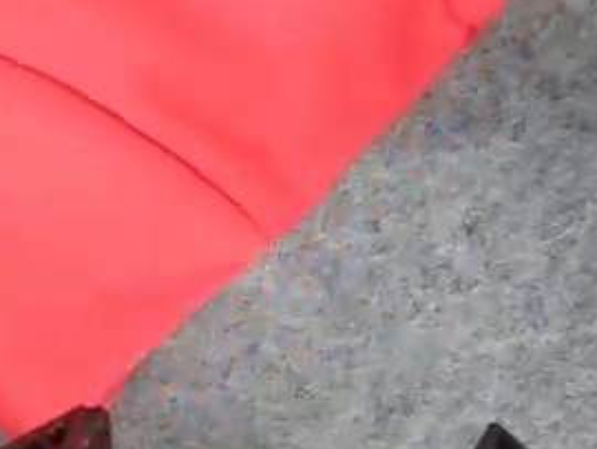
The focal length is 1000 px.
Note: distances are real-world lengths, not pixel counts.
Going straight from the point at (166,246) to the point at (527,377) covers 8.8 cm.
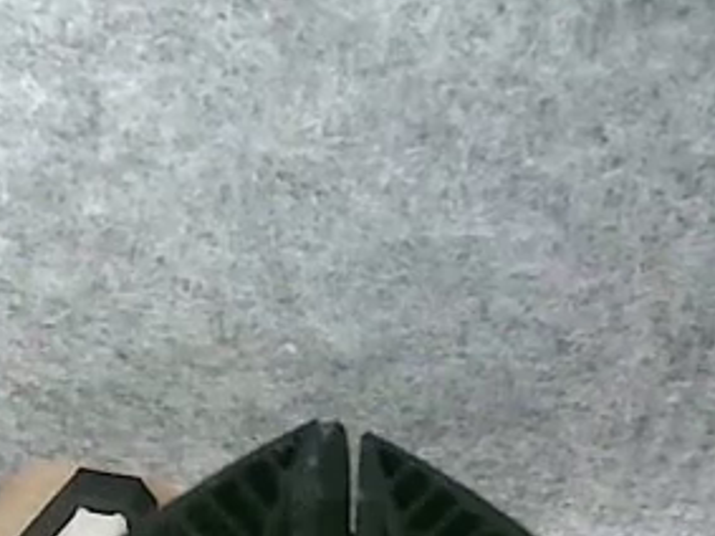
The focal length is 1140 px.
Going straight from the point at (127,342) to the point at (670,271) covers 10.0 cm.
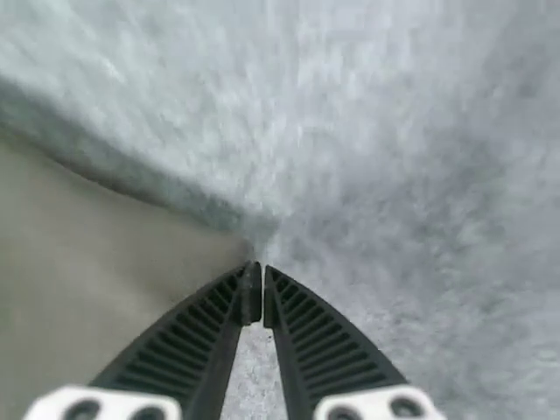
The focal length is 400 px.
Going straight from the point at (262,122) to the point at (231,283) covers 5.5 cm.
